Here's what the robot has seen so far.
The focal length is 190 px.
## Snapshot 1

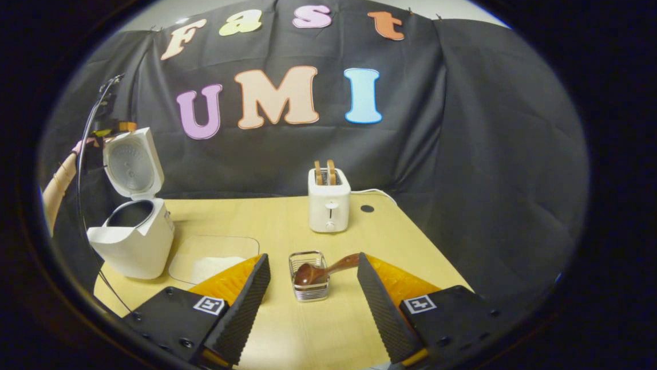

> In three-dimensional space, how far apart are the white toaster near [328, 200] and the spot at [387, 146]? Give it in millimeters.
470 mm.
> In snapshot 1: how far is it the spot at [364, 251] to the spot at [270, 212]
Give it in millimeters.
385 mm.
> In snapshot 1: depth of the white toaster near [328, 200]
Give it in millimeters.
511 mm.
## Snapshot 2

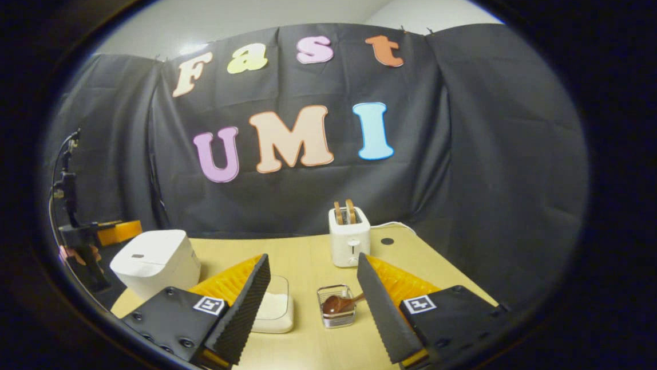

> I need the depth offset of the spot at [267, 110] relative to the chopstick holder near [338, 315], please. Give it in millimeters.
488 mm.
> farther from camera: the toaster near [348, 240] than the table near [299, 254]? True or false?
False.
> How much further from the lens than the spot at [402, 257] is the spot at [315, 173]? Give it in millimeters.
269 mm.
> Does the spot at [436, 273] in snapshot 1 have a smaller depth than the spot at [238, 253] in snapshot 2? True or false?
True.
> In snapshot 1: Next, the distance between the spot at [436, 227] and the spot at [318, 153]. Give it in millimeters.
756 mm.
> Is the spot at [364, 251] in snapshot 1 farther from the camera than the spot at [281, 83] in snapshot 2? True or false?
False.
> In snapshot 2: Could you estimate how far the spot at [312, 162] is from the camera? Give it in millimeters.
835 mm.
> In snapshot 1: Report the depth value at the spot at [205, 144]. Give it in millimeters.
711 mm.
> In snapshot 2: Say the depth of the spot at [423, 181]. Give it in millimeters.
825 mm.
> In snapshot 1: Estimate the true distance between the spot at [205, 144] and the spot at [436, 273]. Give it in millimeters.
1060 mm.
